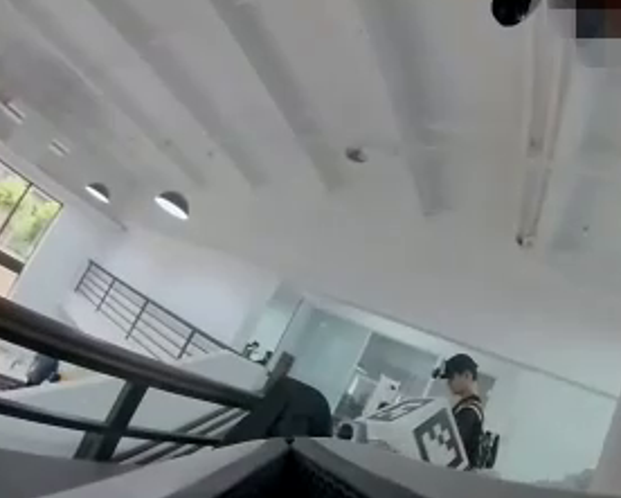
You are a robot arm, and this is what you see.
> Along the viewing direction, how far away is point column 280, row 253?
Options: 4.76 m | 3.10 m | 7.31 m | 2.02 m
4.76 m
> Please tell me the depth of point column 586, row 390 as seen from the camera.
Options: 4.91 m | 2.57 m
2.57 m
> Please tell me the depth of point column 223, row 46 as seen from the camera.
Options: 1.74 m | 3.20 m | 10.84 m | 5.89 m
3.20 m
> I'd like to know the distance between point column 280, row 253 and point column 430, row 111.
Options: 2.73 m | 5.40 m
2.73 m
